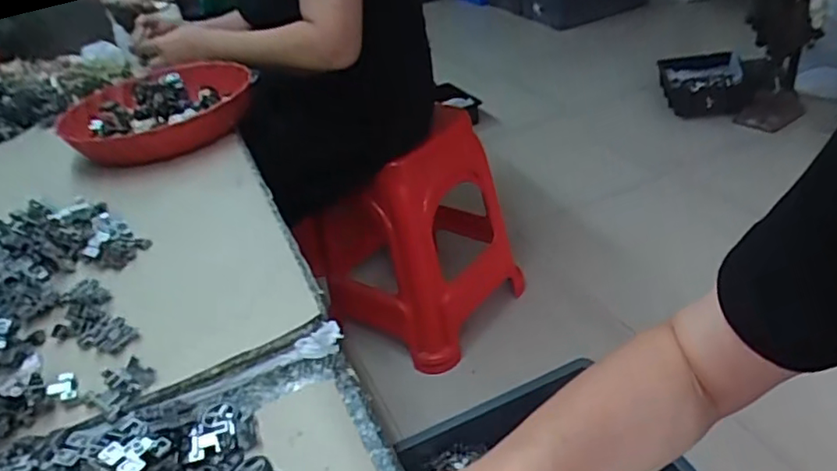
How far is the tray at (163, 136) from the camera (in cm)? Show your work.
Edge pixels: (64, 141), (255, 77)
True span ≈ 26.6 cm
Span in the image = sqrt((255 - 64)^2 + (141 - 77)^2) = 201 px
Focal length ≈ 610 px
Depth = focal length * true span / span in the image = 610 * 26.6 / 201 = 80.7 cm
